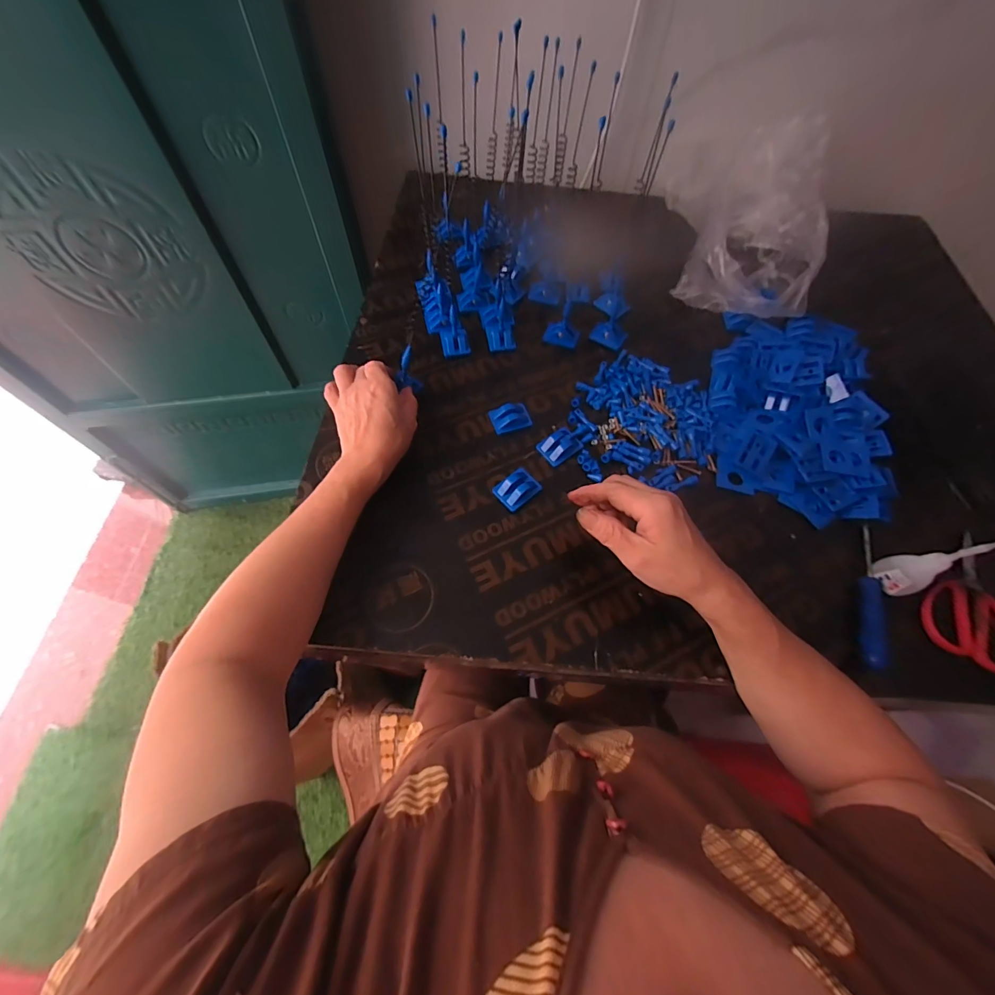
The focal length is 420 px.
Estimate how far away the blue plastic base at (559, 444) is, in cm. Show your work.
Edges: (544, 459), (575, 435)
Actual span ≈ 4.3 cm
Apparent span = √((575 − 544)² + (459 − 435)²) = 39 px
Depth = focal length × actual span / apparent span = 420 × 4.3 / 39 = 46.3 cm
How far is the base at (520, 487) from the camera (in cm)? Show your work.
Edges: (501, 503), (533, 477)
Actual span ≈ 4.3 cm
Apparent span = √((533 − 501)² + (503 − 477)²) = 41 px
Depth = focal length × actual span / apparent span = 420 × 4.3 / 41 = 44.0 cm
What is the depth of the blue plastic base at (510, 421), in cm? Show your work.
Edges: (492, 426), (528, 411)
Actual span ≈ 4.4 cm
Apparent span = √((528 − 492)² + (426 − 411)²) = 39 px
Depth = focal length × actual span / apparent span = 420 × 4.4 / 39 = 47.4 cm
